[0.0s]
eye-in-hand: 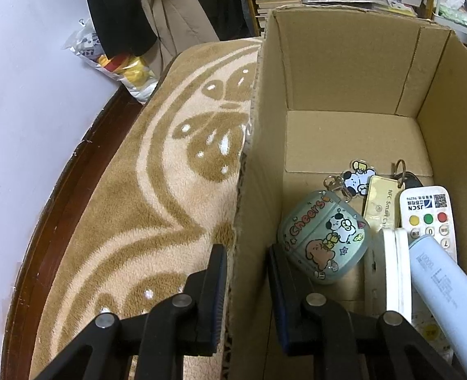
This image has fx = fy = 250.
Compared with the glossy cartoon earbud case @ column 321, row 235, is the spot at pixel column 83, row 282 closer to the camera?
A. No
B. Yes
A

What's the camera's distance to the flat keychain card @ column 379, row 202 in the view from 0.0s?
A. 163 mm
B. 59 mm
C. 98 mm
A

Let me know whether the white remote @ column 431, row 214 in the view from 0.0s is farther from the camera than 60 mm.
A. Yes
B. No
A

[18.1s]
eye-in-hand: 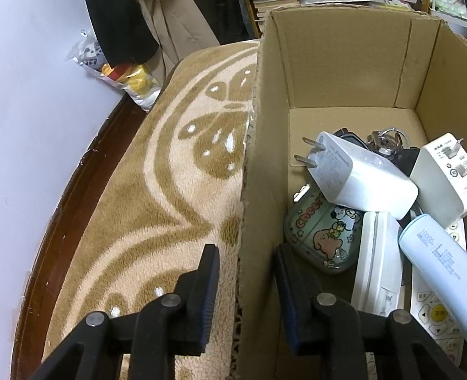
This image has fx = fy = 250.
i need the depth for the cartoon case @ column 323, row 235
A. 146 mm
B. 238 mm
A

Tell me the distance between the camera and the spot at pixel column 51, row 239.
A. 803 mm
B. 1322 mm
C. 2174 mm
A

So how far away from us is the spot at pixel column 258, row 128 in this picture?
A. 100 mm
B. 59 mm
A

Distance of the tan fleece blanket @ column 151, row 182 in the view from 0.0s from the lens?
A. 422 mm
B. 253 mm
B

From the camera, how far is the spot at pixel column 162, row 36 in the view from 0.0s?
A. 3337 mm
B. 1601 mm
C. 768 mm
C

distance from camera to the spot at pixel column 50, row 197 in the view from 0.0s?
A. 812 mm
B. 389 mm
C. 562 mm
A

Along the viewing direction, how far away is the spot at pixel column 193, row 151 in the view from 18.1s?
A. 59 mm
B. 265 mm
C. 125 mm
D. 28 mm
B

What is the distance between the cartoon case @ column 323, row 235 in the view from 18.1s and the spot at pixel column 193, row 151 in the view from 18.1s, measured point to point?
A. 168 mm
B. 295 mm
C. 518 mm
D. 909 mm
A

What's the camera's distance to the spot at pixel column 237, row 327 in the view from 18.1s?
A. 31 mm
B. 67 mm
B

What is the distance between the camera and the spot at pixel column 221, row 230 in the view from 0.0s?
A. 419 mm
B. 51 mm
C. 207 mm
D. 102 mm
C

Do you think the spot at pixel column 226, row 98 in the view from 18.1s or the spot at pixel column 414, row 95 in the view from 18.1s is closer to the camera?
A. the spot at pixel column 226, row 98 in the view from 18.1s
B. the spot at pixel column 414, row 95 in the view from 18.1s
B

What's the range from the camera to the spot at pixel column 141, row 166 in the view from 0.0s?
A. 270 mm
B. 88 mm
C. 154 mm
A

